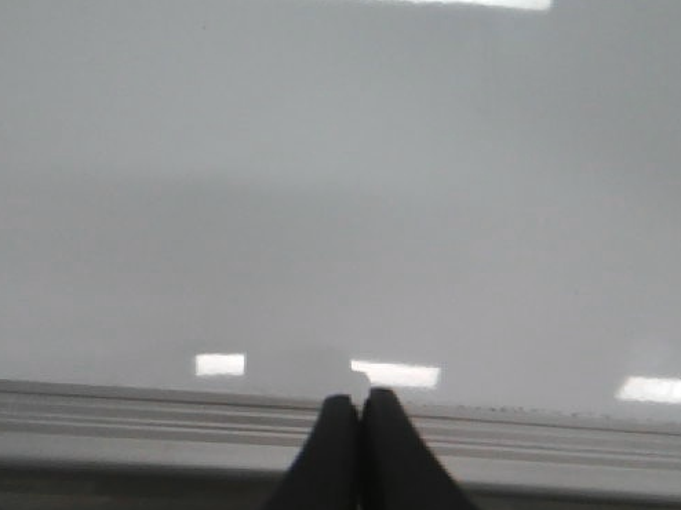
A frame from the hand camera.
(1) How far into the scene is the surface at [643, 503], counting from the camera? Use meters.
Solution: 0.168
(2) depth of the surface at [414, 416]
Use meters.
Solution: 0.169
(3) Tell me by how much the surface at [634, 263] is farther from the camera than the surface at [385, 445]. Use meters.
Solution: 0.091
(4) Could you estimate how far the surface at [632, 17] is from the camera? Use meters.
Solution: 0.184
